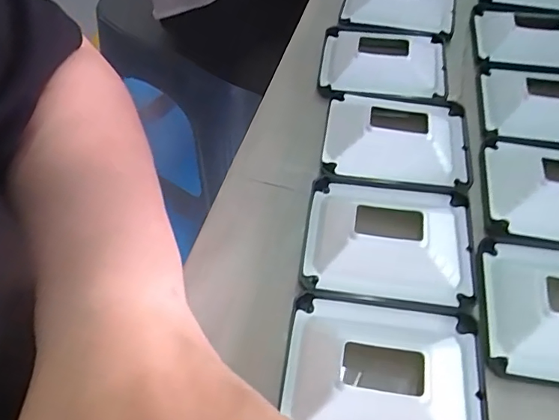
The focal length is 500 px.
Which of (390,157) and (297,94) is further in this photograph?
(297,94)

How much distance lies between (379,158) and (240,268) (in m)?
0.094

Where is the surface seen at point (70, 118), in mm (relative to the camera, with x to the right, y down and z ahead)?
(-93, -41, 222)

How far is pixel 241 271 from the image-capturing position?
264 mm

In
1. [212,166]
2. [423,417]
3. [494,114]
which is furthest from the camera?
[212,166]

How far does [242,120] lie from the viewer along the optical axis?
796 mm

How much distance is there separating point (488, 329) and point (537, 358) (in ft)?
0.070

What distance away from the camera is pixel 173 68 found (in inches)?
31.22

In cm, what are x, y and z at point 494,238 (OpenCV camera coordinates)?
(10.6, 1.4, 24.6)

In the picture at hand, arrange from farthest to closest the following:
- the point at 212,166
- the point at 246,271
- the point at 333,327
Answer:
the point at 212,166, the point at 246,271, the point at 333,327

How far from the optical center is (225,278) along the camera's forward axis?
264 millimetres

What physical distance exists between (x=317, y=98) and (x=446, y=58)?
99 mm

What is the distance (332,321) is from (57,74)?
17.1cm

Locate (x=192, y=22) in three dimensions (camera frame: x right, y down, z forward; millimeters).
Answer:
(-117, -250, 671)

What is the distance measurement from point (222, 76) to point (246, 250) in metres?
0.537

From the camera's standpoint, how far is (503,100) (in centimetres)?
30.8

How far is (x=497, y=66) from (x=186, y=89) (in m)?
0.572

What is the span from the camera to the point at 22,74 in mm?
215

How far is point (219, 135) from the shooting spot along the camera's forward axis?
84.0 cm

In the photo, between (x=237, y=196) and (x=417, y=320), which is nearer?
(x=417, y=320)

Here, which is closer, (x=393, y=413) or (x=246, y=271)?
(x=393, y=413)

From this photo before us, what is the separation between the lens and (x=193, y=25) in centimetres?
67.4

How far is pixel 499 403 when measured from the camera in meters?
0.199
